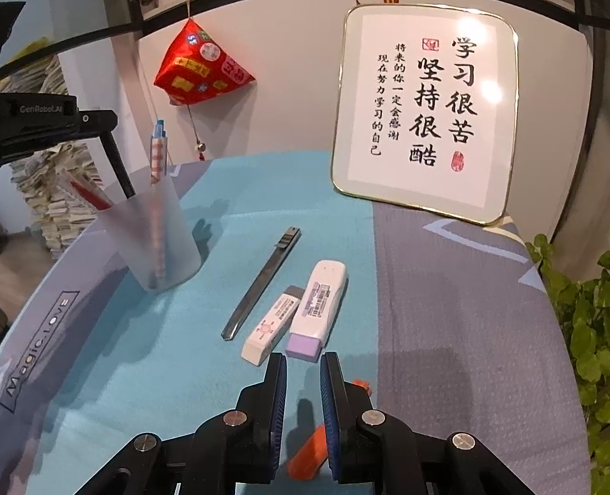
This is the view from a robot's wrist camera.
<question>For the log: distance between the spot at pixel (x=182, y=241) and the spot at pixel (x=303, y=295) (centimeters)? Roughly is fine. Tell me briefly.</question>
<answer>approx 12 centimetres</answer>
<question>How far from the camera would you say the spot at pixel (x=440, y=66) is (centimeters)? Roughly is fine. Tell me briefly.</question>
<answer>24 centimetres from the camera.</answer>
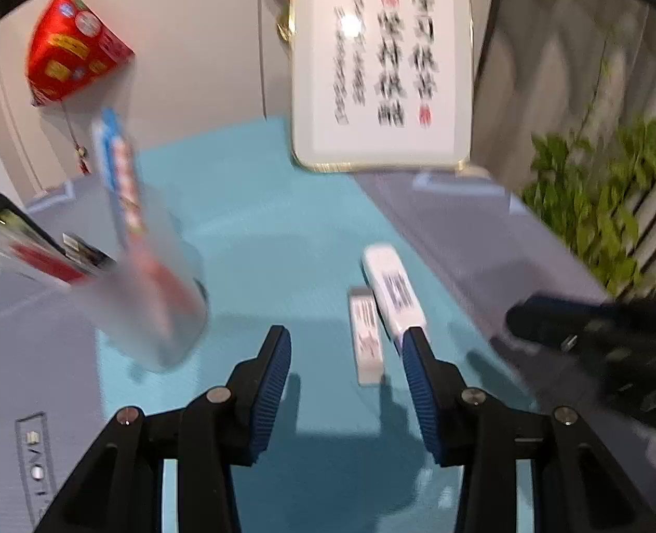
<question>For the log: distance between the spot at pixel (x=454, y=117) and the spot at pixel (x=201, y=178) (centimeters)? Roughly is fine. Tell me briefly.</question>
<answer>approx 27 centimetres</answer>
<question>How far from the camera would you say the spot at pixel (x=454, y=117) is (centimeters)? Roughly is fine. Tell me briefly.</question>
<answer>29 centimetres from the camera.</answer>
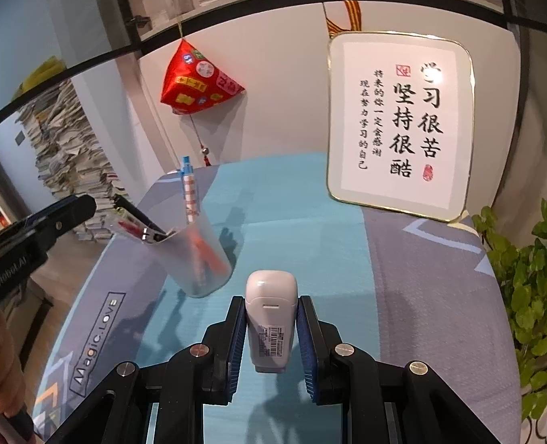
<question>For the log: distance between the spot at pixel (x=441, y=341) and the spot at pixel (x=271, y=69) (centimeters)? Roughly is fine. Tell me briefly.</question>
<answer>approx 62 centimetres</answer>
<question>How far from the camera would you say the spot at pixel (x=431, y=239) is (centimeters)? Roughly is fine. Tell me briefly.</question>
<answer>25 centimetres from the camera.</answer>
